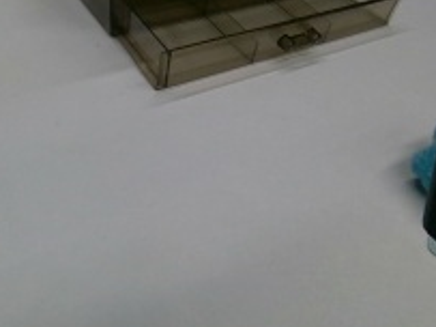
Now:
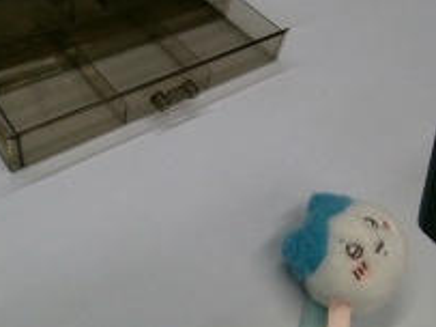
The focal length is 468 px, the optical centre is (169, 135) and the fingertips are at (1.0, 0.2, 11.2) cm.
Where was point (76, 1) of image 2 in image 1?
out of view
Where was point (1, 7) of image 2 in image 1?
out of view
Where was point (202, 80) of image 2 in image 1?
[323, 30]
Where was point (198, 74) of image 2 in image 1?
[320, 23]
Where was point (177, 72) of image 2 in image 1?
[301, 18]
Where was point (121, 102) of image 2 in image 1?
[252, 38]
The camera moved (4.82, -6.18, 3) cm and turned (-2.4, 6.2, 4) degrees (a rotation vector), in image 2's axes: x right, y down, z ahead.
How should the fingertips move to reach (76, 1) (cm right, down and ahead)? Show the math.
In image 1: out of view, so can't triangulate
Depth by eye ≈ 30.6 cm
Right of the camera = (x − centre x) × depth ÷ focal length = (76 − 169) × 30.6 ÷ 468 = -6.1 cm
Down from the camera = (y − centre y) × depth ÷ focal length = (1 − 135) × 30.6 ÷ 468 = -8.8 cm
Offset = (right, down, depth) − fingertips = (-6.1, -8.8, 30.6) − (1.0, 0.2, 11.2) = (-7.1, -9.0, 19.4) cm
Would the fingertips close on that exact spot? no
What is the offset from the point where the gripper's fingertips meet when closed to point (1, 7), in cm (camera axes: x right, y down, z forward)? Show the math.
In image 1: out of view, so can't triangulate
Depth by eye ≈ 27.6 cm
Right of the camera = (x − centre x) × depth ÷ focal length = (1 − 169) × 27.6 ÷ 468 = -9.9 cm
Down from the camera = (y − centre y) × depth ÷ focal length = (7 − 135) × 27.6 ÷ 468 = -7.5 cm
Offset = (right, down, depth) − fingertips = (-9.9, -7.5, 27.6) − (1.0, 0.2, 11.2) = (-10.9, -7.7, 16.4) cm
Would the fingertips close on that exact spot? no
